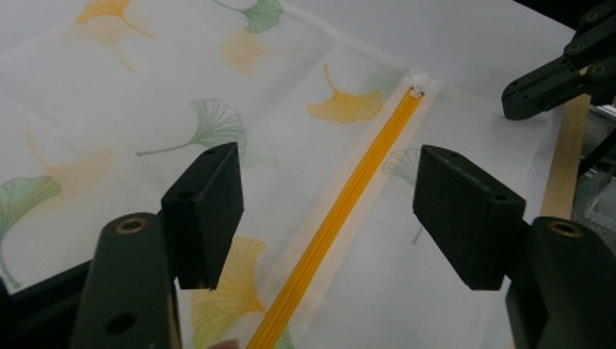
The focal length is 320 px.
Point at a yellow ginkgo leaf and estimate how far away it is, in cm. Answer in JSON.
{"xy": [221, 304], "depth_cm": 14.5}
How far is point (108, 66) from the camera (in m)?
0.208
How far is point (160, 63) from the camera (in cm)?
21.5
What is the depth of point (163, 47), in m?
0.224
